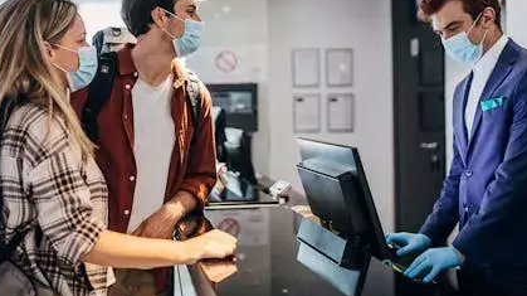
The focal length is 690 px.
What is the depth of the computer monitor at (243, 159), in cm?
373.6
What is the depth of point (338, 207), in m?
1.838
